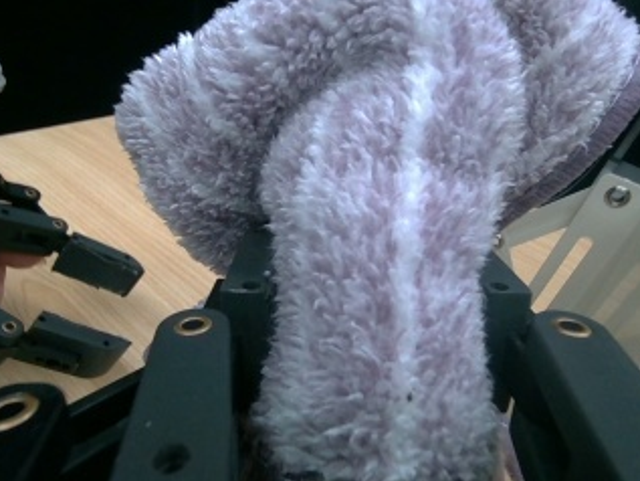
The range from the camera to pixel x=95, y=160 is 40.0 centimetres.
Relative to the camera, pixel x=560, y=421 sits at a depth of 5.7 centimetres.
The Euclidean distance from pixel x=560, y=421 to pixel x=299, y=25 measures 7.2 centimetres.
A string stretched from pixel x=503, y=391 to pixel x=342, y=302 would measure 3.5 centimetres.
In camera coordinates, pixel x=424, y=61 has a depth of 7.1 centimetres.
